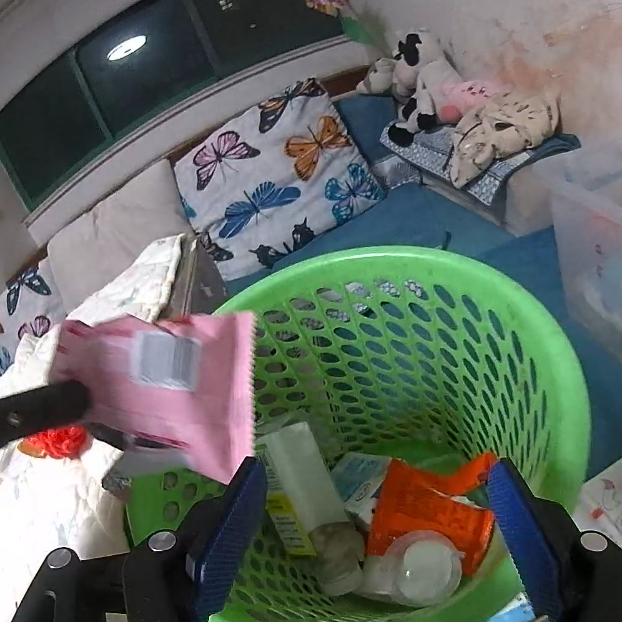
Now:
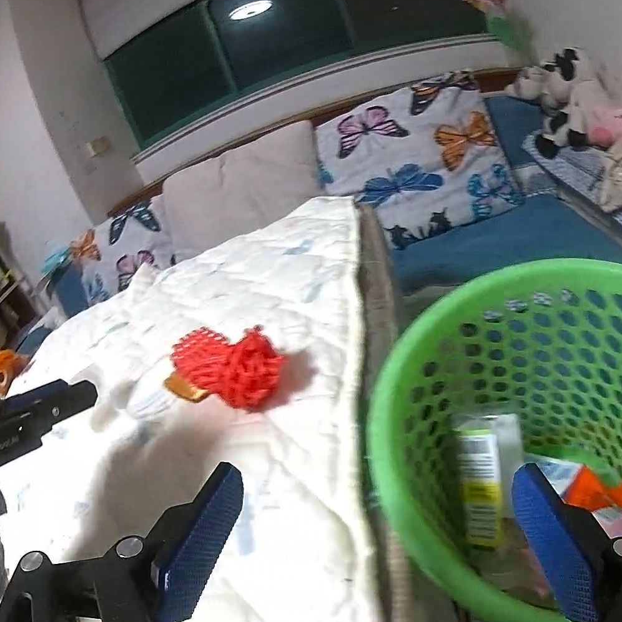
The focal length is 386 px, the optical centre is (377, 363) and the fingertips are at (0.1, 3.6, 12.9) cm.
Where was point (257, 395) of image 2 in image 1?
[64, 445]
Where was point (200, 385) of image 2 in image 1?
[35, 444]
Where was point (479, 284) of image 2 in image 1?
[253, 291]
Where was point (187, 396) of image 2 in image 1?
[35, 455]
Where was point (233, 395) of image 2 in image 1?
[49, 448]
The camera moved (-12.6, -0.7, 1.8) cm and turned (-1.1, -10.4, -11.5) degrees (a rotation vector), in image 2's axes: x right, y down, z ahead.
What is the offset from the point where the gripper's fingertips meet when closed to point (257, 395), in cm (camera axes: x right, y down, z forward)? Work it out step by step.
Same point in image 1: (64, 445)
Lens distortion: too large to triangulate
Estimated depth ≈ 24.2 cm
Right of the camera ≈ -7.8 cm
Down from the camera ≈ 2.1 cm
Offset = (right, down, depth) - fingertips = (-7.8, 2.1, 24.2) - (0.1, 3.6, 12.9) = (-7.9, -1.5, 11.3) cm
If I closed now, would that point be between the fingertips? no
